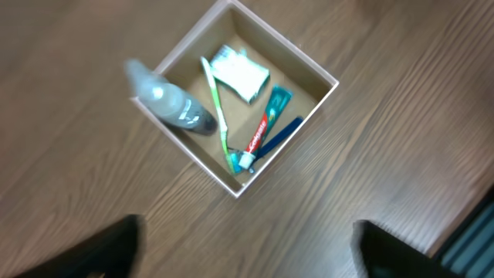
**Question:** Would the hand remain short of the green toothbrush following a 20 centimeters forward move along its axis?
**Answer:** Yep.

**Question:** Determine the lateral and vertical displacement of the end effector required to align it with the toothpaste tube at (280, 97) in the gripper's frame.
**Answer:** Shift 5.3 centimeters right and 4.4 centimeters down.

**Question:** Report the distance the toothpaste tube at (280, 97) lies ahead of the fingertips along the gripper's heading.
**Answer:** Around 31.9 centimeters to go.

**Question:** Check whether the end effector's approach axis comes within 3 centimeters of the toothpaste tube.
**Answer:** Nope.

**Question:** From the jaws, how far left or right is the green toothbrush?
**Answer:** 3.7 centimeters left, roughly.

